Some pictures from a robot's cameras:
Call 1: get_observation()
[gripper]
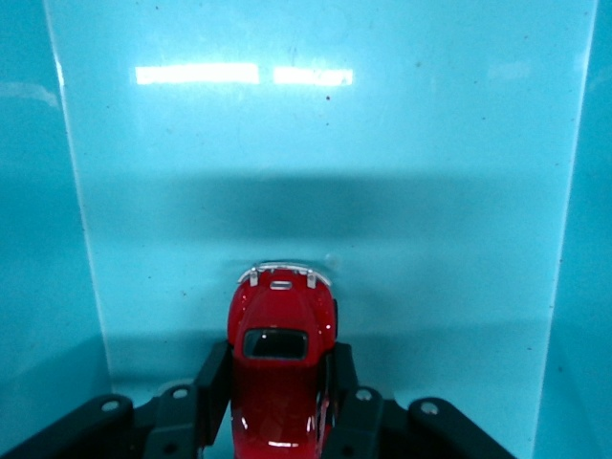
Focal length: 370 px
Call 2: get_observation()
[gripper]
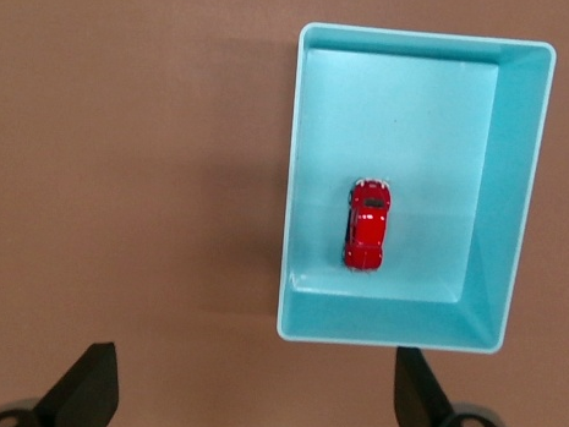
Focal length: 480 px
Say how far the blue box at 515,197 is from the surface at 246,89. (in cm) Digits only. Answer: 31.2
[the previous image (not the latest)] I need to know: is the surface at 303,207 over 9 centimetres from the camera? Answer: Yes.
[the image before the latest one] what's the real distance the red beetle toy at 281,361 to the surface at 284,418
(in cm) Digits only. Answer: 2.0
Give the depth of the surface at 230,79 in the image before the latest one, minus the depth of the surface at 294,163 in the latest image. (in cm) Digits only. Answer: -31.0
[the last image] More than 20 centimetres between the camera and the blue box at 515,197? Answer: Yes.
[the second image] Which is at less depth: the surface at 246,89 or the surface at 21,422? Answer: surface at 21,422
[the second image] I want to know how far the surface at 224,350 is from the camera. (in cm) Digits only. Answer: 62.1
